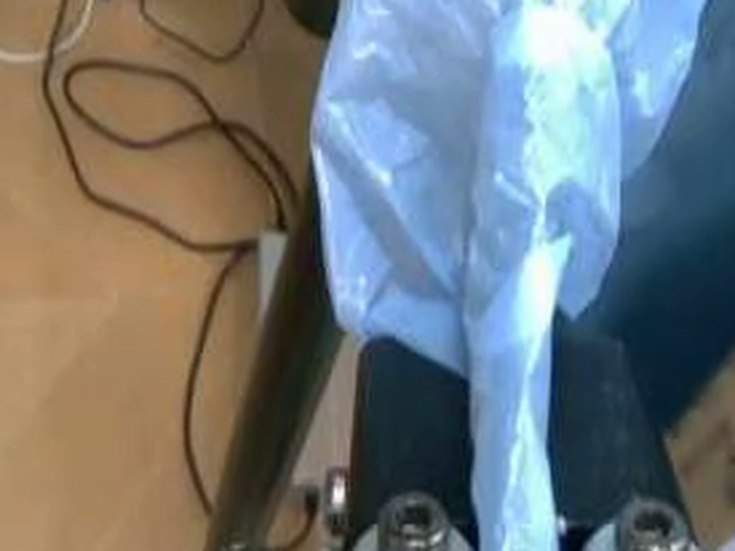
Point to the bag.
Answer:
(527, 338)

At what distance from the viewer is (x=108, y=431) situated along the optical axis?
96.7 cm

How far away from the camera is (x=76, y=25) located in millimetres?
1198

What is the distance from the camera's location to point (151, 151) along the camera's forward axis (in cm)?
114.1

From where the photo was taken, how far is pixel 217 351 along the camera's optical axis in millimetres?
1045

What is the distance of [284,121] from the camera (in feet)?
4.015

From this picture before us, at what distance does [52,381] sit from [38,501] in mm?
107

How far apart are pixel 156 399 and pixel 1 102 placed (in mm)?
365

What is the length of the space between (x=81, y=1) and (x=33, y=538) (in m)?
0.583

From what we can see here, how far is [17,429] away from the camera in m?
0.943

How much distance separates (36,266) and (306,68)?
443mm

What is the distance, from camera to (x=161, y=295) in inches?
41.60

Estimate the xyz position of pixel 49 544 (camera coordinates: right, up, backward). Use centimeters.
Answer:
(-32.6, -20.8, -90.0)

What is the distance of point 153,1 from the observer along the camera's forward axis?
49.40 inches

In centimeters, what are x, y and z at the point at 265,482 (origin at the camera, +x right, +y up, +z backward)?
(-6.4, -10.0, -55.9)
